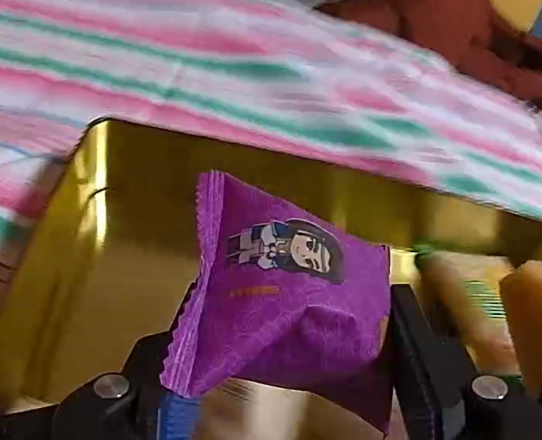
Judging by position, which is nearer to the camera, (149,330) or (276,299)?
(276,299)

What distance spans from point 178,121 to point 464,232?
0.595ft

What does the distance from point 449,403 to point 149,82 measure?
278 mm

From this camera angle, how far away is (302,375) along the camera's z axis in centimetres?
9.4

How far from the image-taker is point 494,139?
1.219 ft

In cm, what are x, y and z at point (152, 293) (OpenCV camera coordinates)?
(-5.4, 3.4, 21.3)

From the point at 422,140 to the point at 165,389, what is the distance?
11.71 inches

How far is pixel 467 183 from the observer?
12.46 inches

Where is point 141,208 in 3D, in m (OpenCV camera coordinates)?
(-0.066, -0.005, 0.238)

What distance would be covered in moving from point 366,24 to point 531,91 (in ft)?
0.731

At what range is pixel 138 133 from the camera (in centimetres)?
21.1

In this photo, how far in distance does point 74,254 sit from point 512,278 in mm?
184

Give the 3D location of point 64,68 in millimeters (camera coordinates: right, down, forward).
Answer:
(-139, -97, 285)

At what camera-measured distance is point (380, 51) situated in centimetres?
40.6

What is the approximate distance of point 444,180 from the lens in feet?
1.017

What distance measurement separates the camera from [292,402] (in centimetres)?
14.6

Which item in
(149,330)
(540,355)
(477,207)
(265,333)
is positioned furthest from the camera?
(477,207)

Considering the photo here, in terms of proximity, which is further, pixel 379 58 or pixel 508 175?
pixel 379 58

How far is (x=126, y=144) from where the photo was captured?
0.215 m

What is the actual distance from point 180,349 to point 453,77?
420 mm

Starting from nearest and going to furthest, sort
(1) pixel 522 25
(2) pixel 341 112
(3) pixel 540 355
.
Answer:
(3) pixel 540 355 < (2) pixel 341 112 < (1) pixel 522 25

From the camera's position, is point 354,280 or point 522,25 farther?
point 522,25

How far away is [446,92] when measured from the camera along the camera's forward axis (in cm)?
39.5
